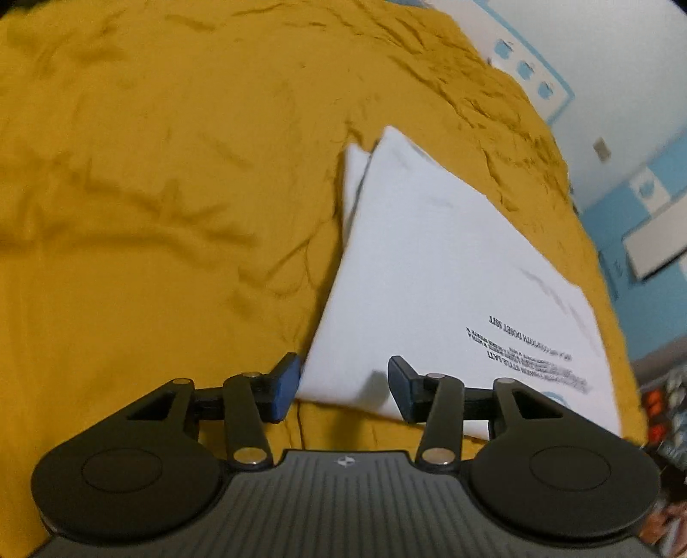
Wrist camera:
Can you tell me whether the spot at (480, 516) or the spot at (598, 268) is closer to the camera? the spot at (480, 516)
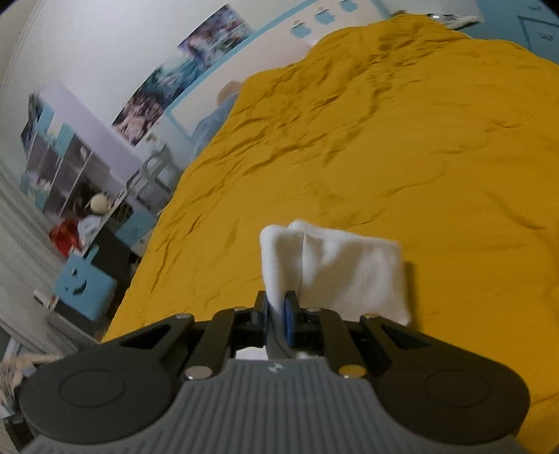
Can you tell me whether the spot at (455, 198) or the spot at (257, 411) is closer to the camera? the spot at (257, 411)
